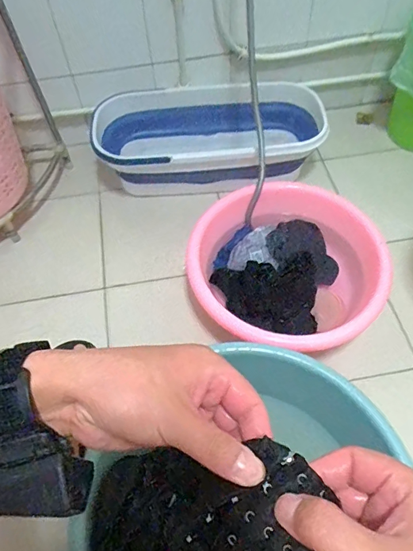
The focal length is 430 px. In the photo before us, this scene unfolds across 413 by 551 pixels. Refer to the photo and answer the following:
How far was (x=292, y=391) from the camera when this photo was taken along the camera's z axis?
655mm

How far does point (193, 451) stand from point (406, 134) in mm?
1206

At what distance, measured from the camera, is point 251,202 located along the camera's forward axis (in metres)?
0.910

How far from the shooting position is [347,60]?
3.596ft

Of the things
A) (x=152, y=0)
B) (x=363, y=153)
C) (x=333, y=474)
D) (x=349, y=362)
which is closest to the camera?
(x=333, y=474)

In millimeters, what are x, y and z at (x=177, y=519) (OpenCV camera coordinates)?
(-38, 319, 562)

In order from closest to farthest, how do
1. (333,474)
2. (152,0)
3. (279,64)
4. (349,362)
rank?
1. (333,474)
2. (349,362)
3. (152,0)
4. (279,64)

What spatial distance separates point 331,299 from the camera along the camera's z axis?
827mm

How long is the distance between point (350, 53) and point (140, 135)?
57.1 centimetres

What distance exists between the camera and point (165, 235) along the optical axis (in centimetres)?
105.5

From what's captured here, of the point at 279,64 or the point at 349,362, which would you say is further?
the point at 279,64

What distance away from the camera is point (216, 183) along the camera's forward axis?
1046 mm

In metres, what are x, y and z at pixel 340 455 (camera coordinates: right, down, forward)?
(0.075, 0.101, 0.241)

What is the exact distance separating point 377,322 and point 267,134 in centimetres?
52.2

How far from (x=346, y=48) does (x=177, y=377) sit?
109.0 cm

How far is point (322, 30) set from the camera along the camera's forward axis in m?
1.061

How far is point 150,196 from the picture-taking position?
1093 millimetres

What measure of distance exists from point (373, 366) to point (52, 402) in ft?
2.370

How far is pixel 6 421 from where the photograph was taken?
0.791 feet

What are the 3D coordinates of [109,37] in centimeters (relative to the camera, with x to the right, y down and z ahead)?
(-22.6, -55.4, 100.0)

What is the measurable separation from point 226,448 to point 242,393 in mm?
40

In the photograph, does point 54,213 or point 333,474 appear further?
point 54,213

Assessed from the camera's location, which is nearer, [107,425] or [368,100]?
[107,425]
